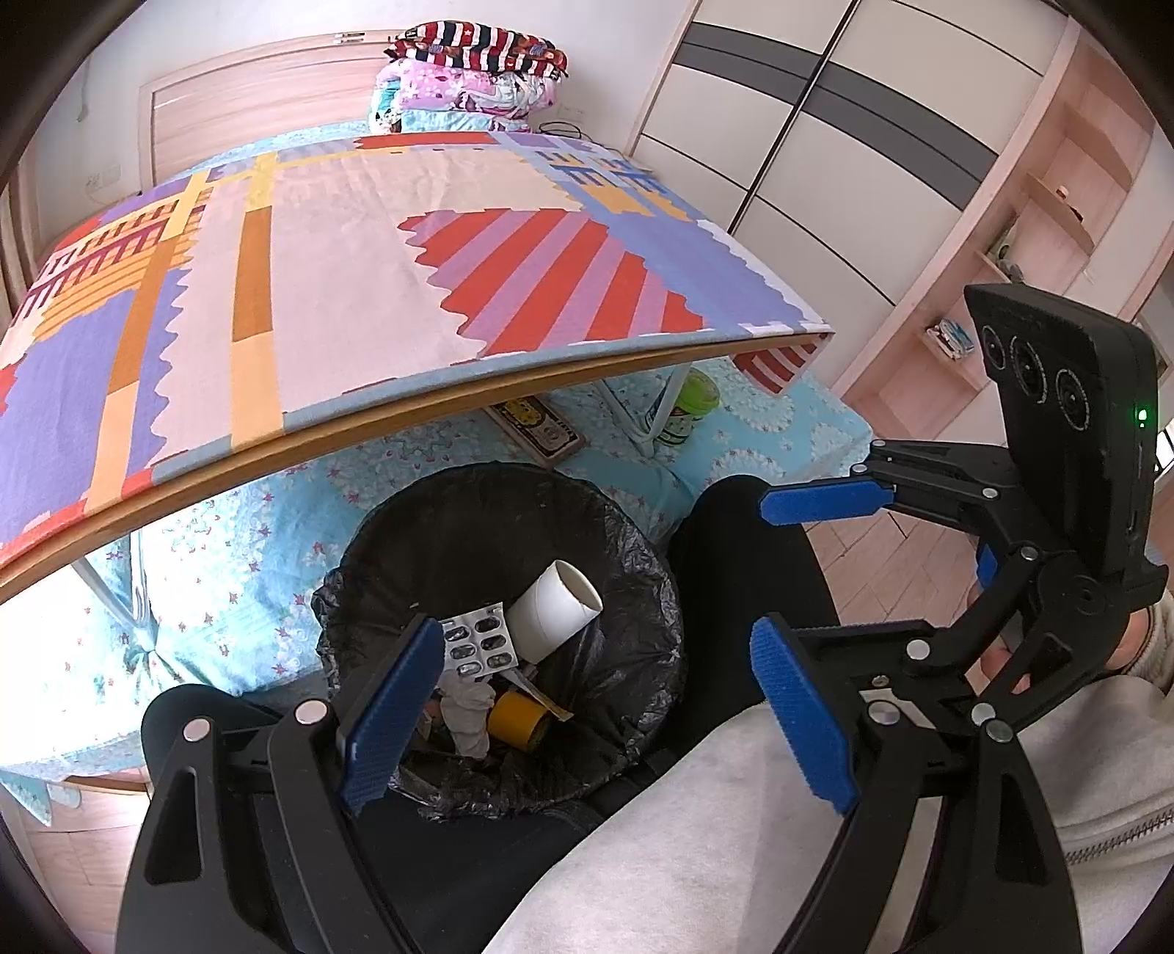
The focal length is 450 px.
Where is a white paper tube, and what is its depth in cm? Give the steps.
Position in the image: (555, 609)
Edge pixels: (527, 589), (570, 637)
Size in the image = √((570 - 527)² + (637 - 589)²) = 64 px
Physical size ≈ 5.5 cm
Depth = focal length × physical size / size in the image = 450 × 5.5 / 64 = 38.7 cm
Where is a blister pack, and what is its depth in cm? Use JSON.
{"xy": [478, 646], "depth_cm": 37.1}
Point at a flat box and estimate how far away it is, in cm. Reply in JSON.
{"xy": [535, 430], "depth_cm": 54.2}
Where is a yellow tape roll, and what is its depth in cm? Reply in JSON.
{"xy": [517, 720], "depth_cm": 34.2}
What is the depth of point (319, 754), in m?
0.061
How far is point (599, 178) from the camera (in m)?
0.433
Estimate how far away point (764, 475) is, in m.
0.660
